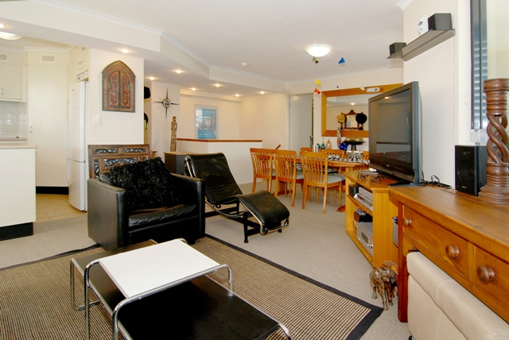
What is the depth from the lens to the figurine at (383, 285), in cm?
171.0
